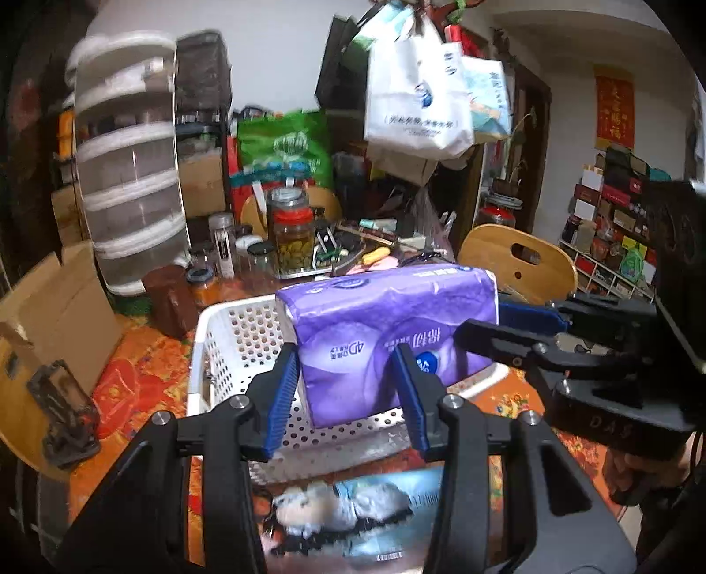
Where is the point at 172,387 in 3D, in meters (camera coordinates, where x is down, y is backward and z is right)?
(0.183, -0.368, -0.296)

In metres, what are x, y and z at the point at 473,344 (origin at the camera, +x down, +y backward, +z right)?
(0.039, -0.147, 0.076)

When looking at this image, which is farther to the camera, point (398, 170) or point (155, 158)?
point (398, 170)

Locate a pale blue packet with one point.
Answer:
(353, 508)

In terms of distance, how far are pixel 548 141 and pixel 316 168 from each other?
292.7cm

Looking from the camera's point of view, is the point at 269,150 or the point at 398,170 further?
the point at 269,150

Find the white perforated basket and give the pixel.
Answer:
(234,345)

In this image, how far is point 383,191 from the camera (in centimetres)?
111.3

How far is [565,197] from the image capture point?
2.183 meters

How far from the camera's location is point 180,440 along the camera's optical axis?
61 millimetres

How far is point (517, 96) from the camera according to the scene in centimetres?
173.1

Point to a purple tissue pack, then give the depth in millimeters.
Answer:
(388,336), 127 millimeters

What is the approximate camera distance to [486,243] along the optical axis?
75.9cm

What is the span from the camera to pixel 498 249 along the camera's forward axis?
743 millimetres

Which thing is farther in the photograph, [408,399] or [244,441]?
[408,399]

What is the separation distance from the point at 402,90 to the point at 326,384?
2.484 ft

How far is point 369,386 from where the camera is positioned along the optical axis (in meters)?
0.128

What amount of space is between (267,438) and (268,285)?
496 mm

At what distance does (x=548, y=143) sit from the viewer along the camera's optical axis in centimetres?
217.7

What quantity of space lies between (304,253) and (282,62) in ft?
3.642
